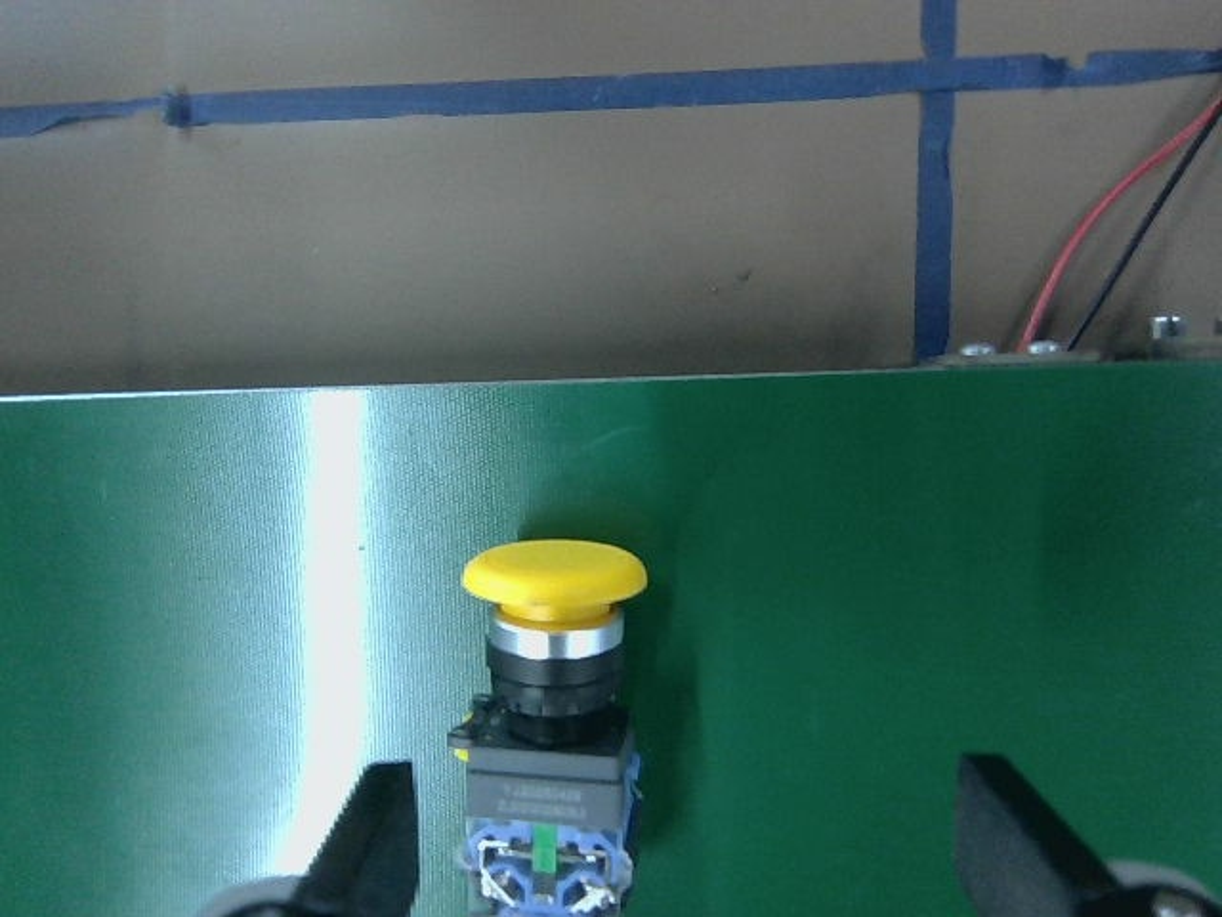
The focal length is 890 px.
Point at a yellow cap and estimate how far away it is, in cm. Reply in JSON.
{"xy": [545, 583], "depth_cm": 18.9}
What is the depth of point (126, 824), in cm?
22.8
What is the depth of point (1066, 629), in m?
0.20
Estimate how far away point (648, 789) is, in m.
0.21
